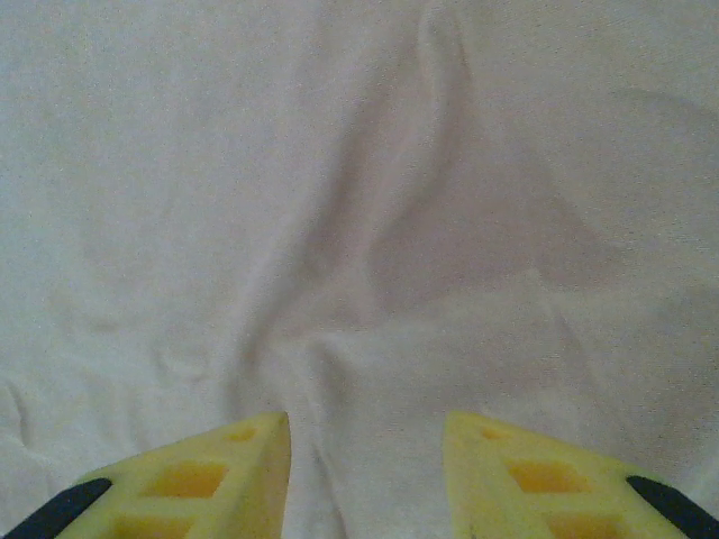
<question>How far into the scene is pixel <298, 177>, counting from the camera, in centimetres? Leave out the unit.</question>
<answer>13.4</answer>
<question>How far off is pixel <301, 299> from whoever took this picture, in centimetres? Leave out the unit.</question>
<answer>14.3</answer>
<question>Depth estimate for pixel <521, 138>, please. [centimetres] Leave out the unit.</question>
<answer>11.0</answer>
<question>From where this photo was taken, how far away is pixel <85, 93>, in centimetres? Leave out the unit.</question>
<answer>15.9</answer>
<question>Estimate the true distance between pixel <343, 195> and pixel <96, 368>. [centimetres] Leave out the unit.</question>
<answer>13.9</answer>
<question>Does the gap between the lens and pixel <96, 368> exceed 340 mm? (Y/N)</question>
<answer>N</answer>
